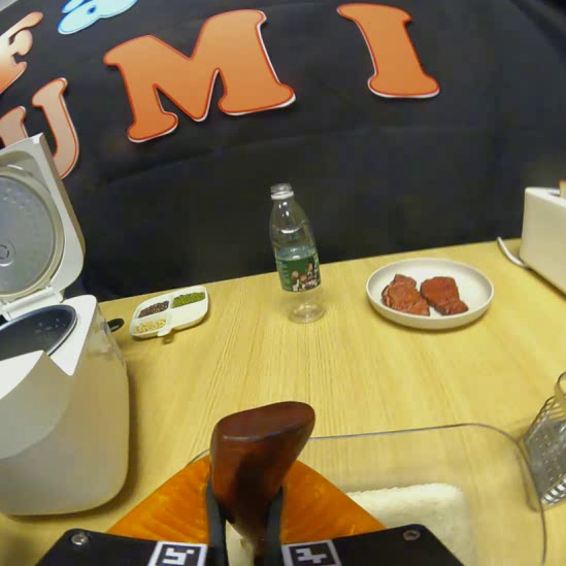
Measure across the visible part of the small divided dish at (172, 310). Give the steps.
Actual size ≈ 16.2 cm
Opposite edges: (129, 326), (208, 299)
Apparent size = √((208 − 129)² + (326 − 299)²) = 83 px
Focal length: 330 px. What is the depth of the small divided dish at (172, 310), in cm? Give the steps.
Depth = focal length × actual size / apparent size = 330 × 16.2 / 83 = 64.4 cm
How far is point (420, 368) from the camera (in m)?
0.33
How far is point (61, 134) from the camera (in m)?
0.56
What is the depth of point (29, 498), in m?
0.20
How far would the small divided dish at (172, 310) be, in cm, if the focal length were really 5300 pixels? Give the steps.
Depth = focal length × actual size / apparent size = 5300 × 16.2 / 83 = 1034.5 cm
